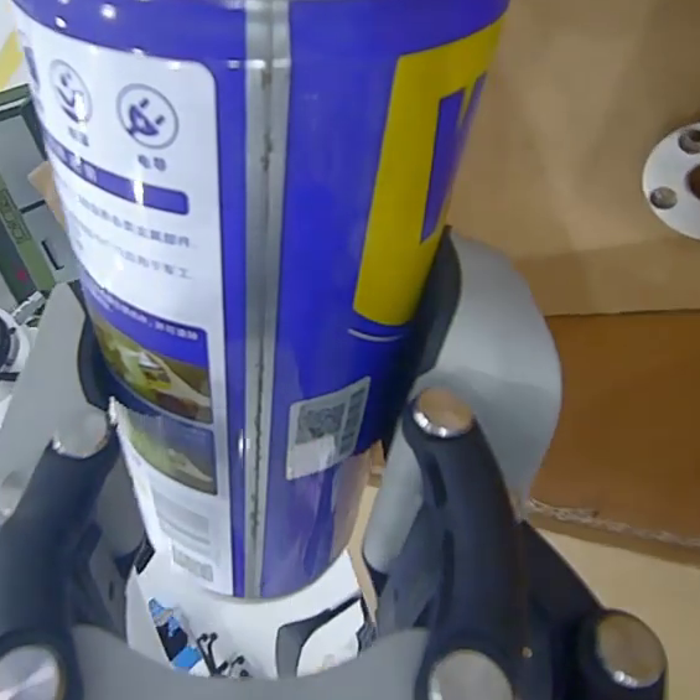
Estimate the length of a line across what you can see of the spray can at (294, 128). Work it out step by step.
Actual size ≈ 5.6 cm
Edge pixels: (42, 128), (468, 128)
Size in pixels = 468 − 42 = 426 px
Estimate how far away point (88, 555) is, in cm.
7.8
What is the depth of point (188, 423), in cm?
10.1
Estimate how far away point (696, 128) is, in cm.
24.3
